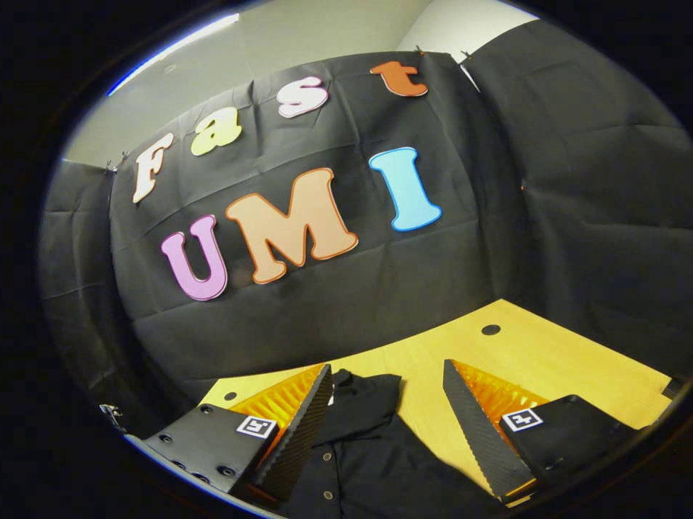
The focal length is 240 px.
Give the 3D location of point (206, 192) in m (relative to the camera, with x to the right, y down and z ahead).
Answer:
(-0.487, -0.273, 0.690)

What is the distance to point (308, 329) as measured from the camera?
716 millimetres

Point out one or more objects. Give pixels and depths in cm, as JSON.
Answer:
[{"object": "garment", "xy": [362, 440], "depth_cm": 31.8}]

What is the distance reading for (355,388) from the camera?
0.48m

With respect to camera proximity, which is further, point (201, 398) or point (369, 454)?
point (201, 398)

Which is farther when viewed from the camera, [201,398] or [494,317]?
[201,398]

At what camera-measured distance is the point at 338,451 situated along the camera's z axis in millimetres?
290

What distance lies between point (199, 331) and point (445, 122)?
1.23 m

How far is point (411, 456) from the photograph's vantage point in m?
0.24

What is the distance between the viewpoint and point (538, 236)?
72.5cm

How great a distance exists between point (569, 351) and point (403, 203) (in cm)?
64.3

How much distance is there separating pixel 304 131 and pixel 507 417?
85.3 centimetres

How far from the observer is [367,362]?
628 mm

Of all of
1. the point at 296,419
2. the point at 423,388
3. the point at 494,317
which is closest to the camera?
the point at 296,419

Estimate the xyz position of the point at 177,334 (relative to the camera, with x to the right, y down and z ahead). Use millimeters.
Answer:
(-680, 300, 714)

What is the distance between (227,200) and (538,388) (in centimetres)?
98.2

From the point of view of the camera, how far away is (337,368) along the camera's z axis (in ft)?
2.10

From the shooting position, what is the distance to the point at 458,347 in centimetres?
53.2
